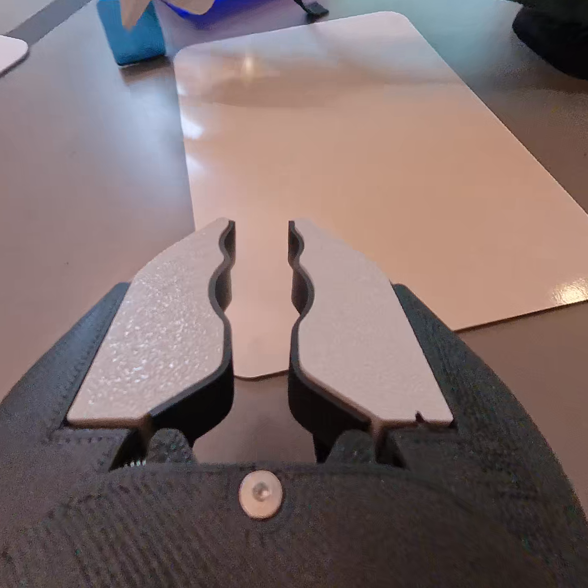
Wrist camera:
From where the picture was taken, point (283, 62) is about 0.301 m away.
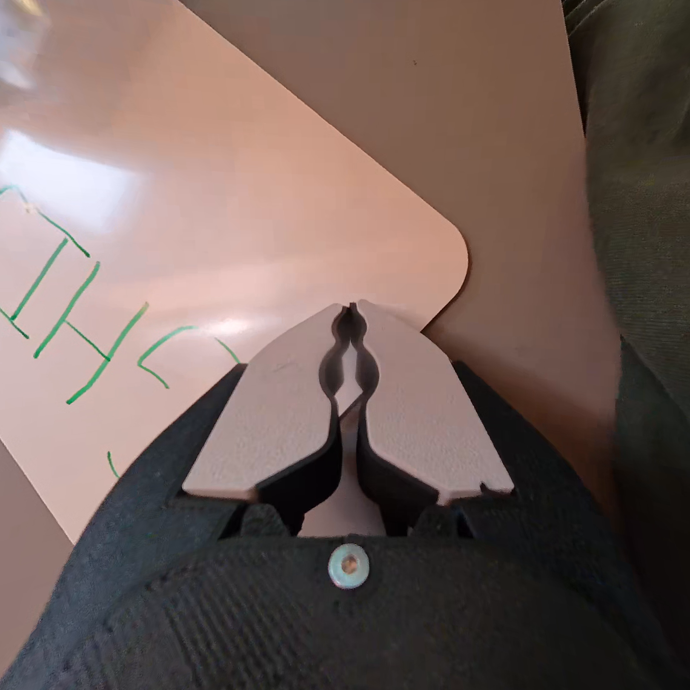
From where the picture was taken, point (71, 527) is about 0.178 m away.
